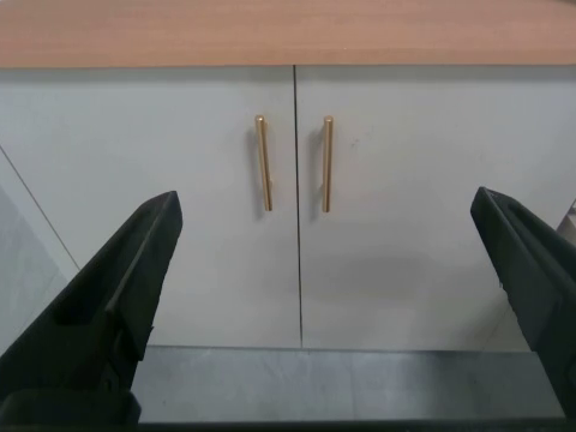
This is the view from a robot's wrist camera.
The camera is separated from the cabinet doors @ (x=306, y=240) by 660 mm.
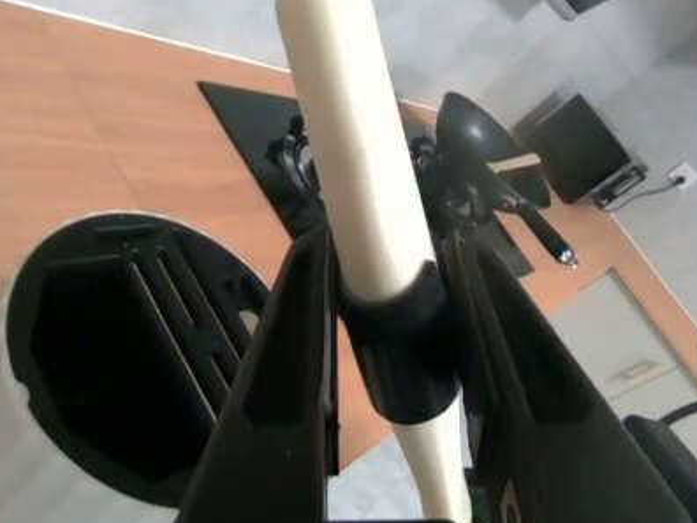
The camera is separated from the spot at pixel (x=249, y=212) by 710 mm.
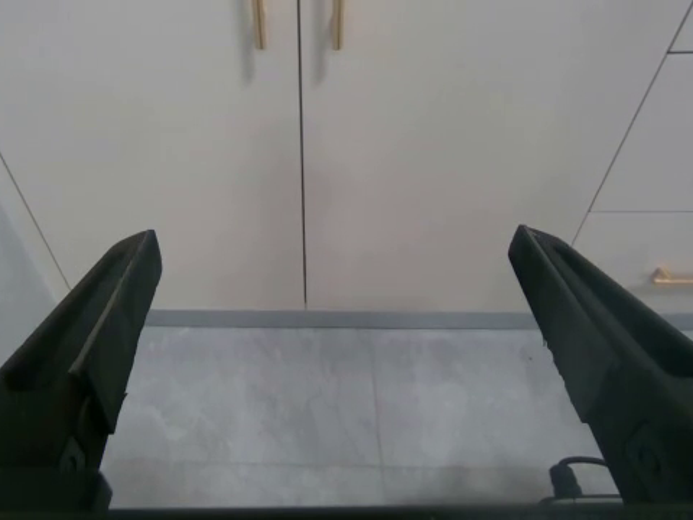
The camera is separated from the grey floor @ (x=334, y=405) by 853 mm.
